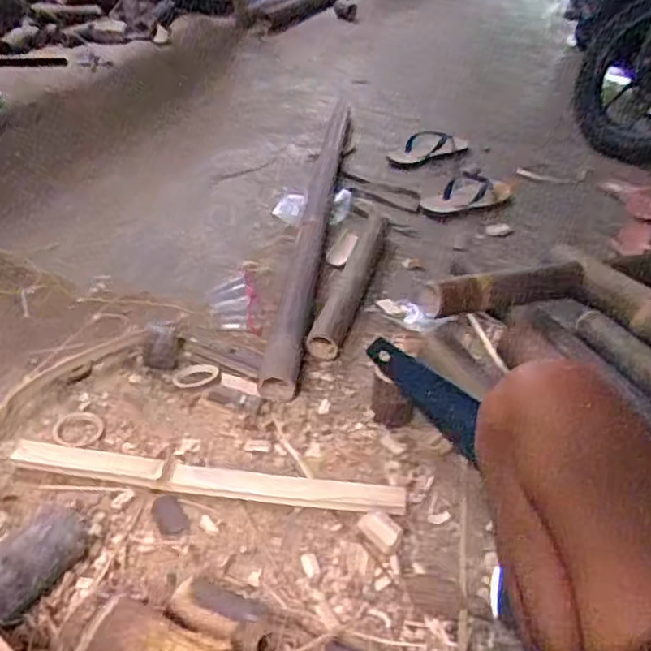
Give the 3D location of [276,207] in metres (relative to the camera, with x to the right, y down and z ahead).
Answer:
(-0.119, -0.286, 1.572)

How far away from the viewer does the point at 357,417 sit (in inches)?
40.90

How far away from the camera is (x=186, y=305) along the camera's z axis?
4.102ft

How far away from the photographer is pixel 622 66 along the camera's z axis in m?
2.247

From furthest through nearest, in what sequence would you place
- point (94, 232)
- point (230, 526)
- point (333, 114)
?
point (333, 114), point (94, 232), point (230, 526)

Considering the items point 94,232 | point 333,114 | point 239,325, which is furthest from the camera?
point 333,114

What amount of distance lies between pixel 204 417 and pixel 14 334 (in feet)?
1.446

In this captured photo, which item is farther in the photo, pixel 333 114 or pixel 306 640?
pixel 333 114

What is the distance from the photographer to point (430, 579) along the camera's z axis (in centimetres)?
81.2

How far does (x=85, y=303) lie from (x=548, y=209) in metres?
1.101

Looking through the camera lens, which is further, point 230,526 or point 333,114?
point 333,114

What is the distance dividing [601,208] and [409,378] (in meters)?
0.928

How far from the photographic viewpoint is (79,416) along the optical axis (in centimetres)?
100.7

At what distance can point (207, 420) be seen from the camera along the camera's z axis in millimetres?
1009

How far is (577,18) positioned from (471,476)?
2.193m

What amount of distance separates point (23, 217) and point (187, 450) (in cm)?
85.8

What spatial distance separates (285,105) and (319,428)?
53.57 inches

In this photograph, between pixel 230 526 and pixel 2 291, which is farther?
pixel 2 291

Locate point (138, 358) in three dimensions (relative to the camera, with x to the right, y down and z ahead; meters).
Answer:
(-0.323, 0.057, 1.121)

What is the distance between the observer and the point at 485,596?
0.797 meters

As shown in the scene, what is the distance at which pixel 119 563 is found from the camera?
0.804 metres

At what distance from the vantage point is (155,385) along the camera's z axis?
42.63 inches

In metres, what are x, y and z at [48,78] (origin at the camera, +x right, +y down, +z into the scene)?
(-0.990, -0.883, 2.320)
